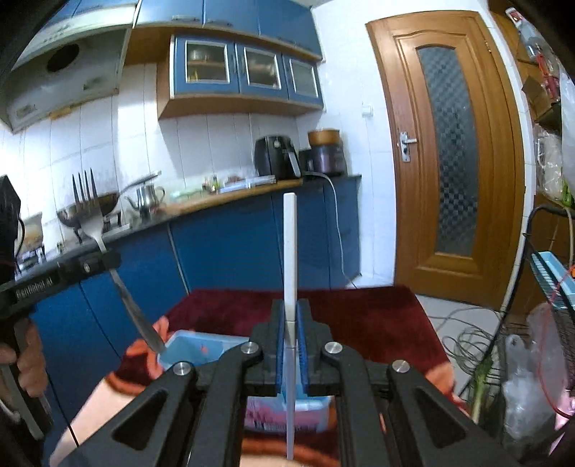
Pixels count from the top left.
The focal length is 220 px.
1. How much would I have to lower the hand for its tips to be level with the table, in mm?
The tips are 196 mm up.
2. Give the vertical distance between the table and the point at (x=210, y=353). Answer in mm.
It's 75 mm up.
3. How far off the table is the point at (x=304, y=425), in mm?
It's 20 mm up.
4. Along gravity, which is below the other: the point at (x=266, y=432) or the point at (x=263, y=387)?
The point at (x=266, y=432) is lower.
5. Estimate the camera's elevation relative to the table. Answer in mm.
It's 277 mm up.
